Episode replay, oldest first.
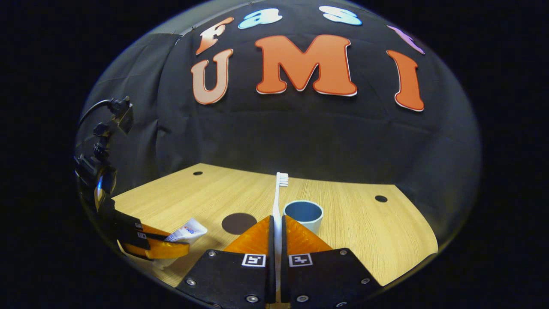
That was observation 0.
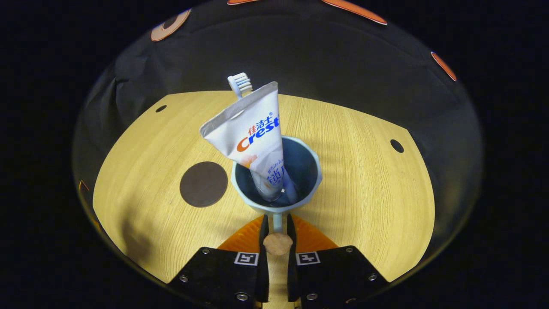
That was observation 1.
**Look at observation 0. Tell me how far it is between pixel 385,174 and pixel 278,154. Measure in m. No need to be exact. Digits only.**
0.45

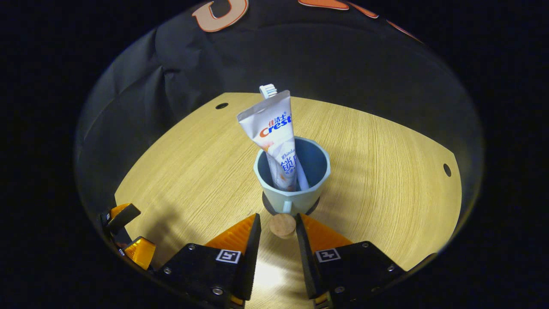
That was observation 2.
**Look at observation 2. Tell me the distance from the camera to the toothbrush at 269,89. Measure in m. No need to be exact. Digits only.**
0.13

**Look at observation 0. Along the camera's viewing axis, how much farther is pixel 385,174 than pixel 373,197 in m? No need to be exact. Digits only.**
0.06

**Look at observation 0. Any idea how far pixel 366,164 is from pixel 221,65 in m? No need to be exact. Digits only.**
0.74

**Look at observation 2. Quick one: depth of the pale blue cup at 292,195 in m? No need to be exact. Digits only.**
0.13

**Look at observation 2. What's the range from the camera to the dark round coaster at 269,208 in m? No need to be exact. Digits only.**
0.20

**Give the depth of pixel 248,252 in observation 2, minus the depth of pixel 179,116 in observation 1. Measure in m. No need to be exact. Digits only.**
-0.25

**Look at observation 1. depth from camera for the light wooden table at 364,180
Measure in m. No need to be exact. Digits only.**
0.21

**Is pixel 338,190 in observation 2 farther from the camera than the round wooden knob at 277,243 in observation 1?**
yes

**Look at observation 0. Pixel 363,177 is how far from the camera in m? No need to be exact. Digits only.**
0.46

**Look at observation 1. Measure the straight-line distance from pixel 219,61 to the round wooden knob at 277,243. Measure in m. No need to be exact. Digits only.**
0.45

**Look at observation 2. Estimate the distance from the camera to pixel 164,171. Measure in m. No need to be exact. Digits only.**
0.29

